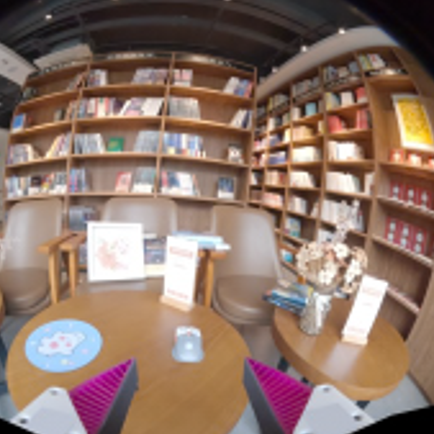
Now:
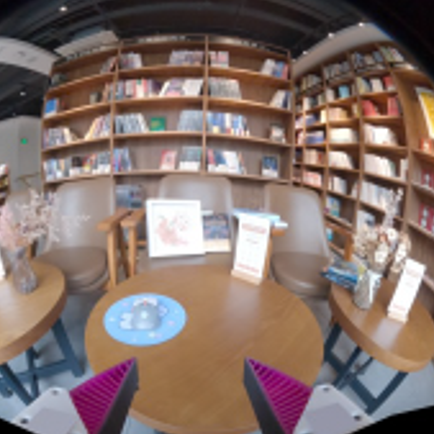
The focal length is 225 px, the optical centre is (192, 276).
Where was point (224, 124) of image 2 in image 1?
[180, 145]
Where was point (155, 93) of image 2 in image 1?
[115, 113]
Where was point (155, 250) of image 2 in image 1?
[94, 274]
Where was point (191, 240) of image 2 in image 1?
[131, 264]
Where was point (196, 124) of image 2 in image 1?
[152, 145]
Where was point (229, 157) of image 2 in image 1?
[183, 179]
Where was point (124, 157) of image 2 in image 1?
[80, 178]
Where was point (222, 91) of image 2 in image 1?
[181, 111]
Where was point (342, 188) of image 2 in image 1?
[303, 208]
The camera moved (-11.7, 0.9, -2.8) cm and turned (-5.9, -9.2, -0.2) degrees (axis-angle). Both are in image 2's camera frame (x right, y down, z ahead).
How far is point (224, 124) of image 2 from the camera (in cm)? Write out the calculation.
Same point in image 1: (180, 145)
Lens distortion: too large to triangulate
Depth ≈ 170.1 cm
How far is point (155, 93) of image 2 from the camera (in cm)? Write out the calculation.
Same point in image 1: (115, 113)
Lens distortion: too large to triangulate
Depth ≈ 155.7 cm
